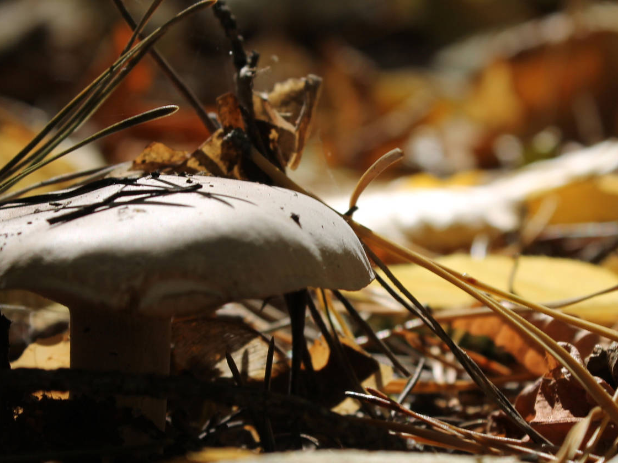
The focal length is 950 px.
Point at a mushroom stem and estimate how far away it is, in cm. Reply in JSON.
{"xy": [122, 348], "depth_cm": 14.8}
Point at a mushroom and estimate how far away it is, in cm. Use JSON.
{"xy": [148, 257], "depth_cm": 11.8}
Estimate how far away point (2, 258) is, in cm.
12.1
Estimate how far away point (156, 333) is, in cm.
15.0
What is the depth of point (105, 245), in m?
0.118
